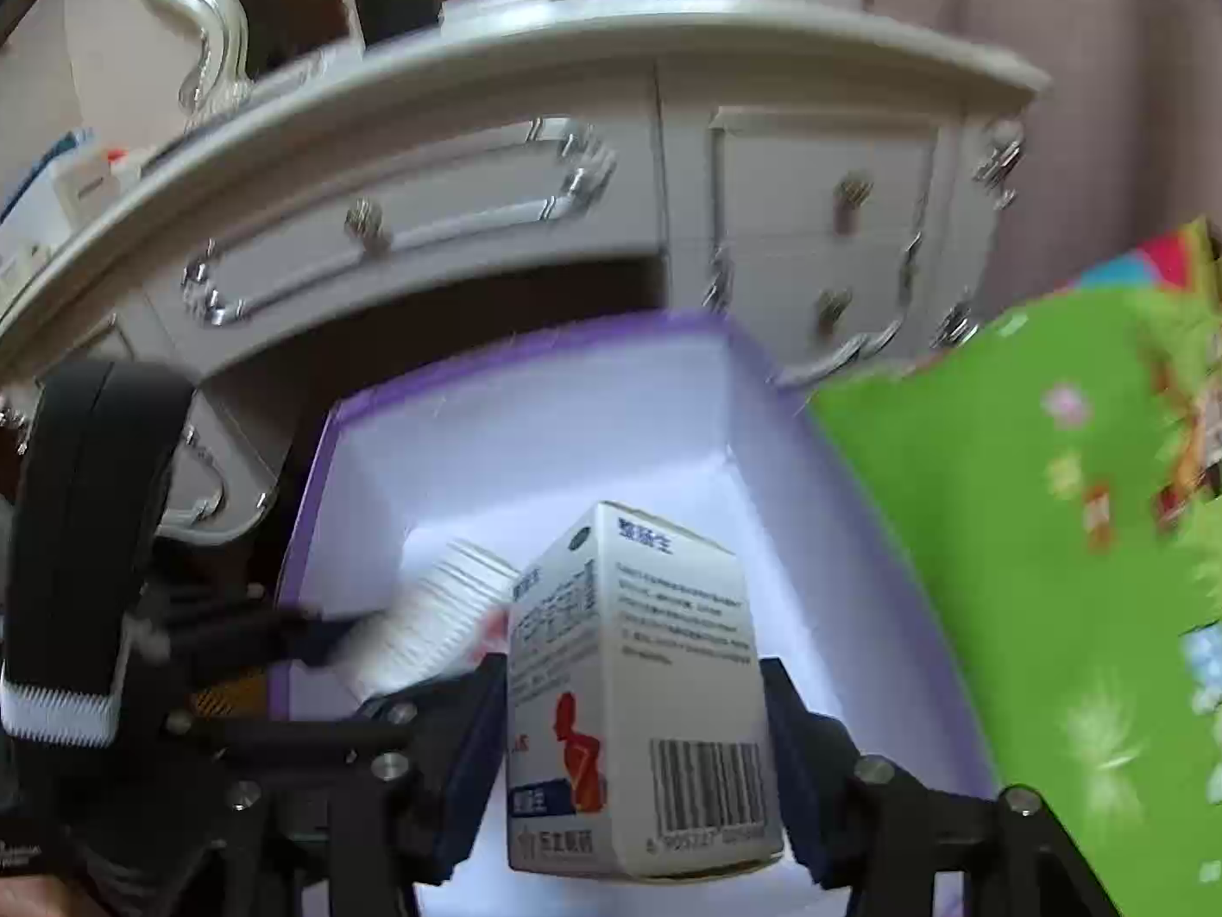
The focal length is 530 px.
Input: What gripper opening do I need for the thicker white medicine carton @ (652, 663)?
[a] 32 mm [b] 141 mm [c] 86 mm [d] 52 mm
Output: d
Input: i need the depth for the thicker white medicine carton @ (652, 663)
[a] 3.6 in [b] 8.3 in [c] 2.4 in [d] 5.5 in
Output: a
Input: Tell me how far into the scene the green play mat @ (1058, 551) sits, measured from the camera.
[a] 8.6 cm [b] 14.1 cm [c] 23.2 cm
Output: b
